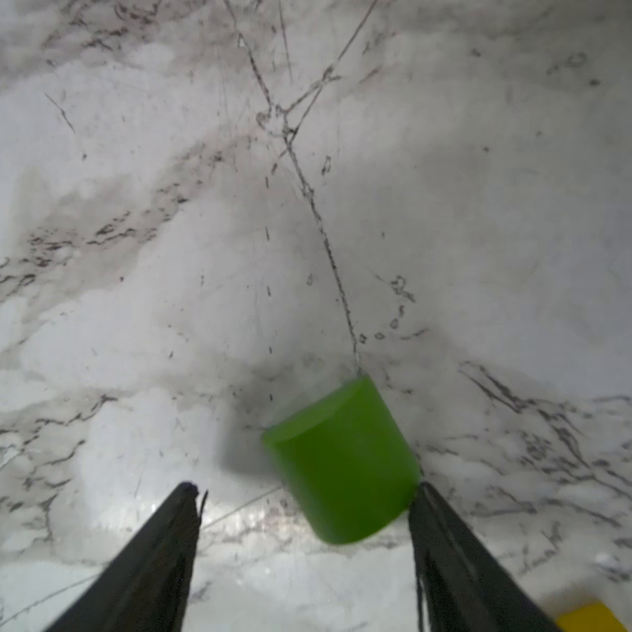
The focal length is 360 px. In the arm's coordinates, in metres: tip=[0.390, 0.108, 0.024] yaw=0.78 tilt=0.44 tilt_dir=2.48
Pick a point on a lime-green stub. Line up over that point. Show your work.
Lime-green stub: at (341, 453)
Spot straight below the gripper: (310, 511)
Error right in the picture ≈ 0.008 m
Error up in the picture ≈ 0.018 m
Picture right, in the arm's axes = (cos(yaw), sin(yaw)) = (cos(0.78), sin(0.78)) = (0.711, 0.703)
Picture up, in the arm's axes = (-sin(yaw), cos(yaw)) = (-0.703, 0.711)
Move = error right × picture right + error up × picture up = 0.008 × (0.711, 0.703) + 0.018 × (-0.703, 0.711) = (-0.007, 0.018) m
New position = tip + move = (0.390, 0.108) + (-0.007, 0.018) = (0.383, 0.126) m
Distance to move = √((-0.007)² + 0.018²) = 0.019 m
Lined up already (within 0.02 m)? 0.019 < 0.02, so yes
